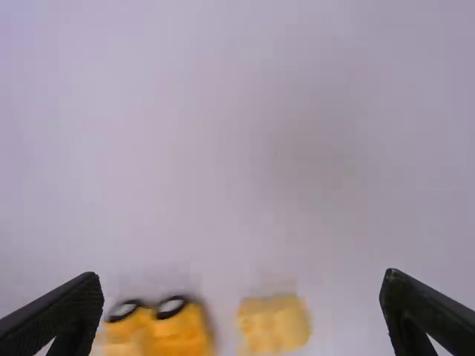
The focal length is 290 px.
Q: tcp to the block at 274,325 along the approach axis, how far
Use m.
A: 0.069 m
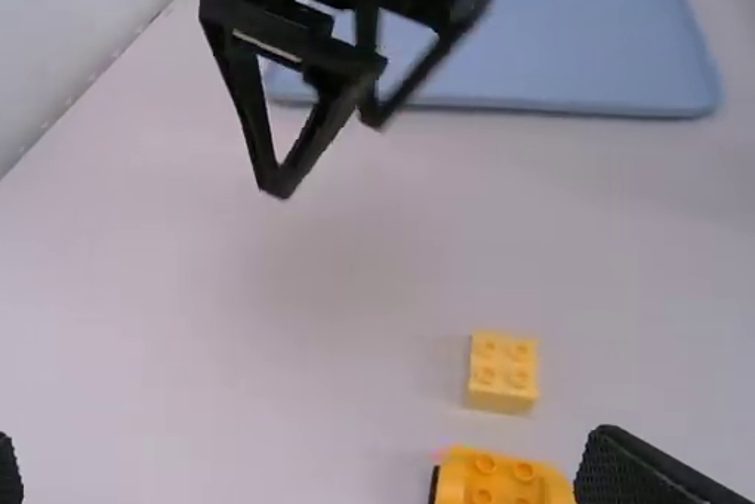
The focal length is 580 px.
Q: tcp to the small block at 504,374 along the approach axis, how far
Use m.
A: 0.166 m
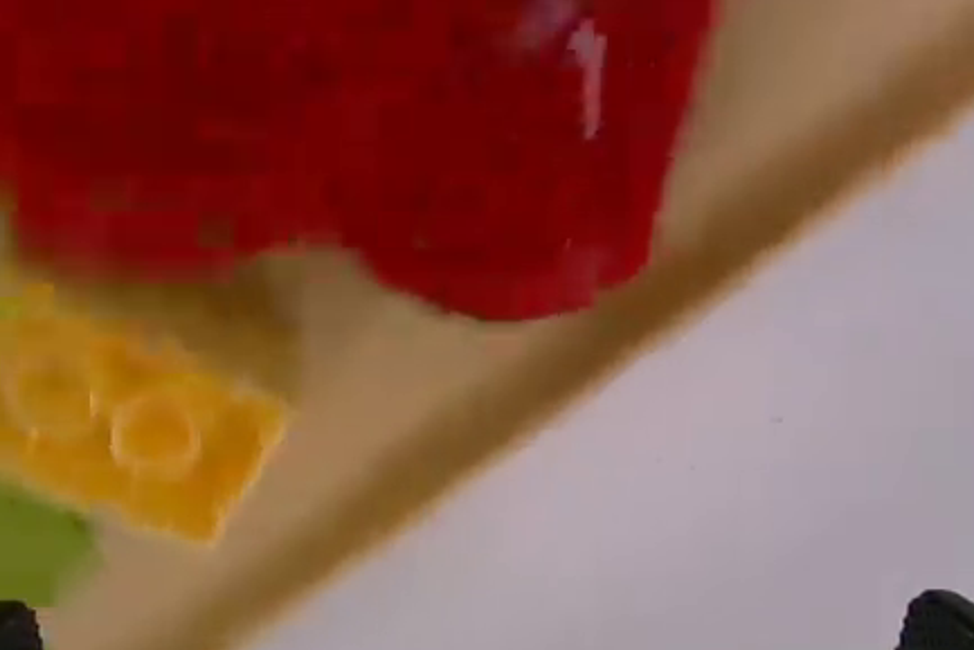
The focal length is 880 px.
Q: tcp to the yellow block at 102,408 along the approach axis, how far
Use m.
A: 0.044 m
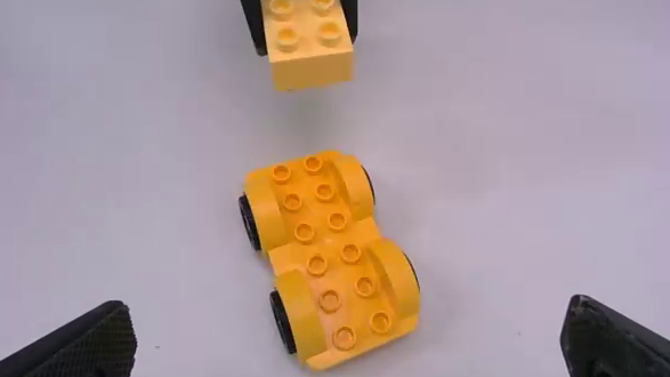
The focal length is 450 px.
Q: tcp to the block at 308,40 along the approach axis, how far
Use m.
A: 0.105 m
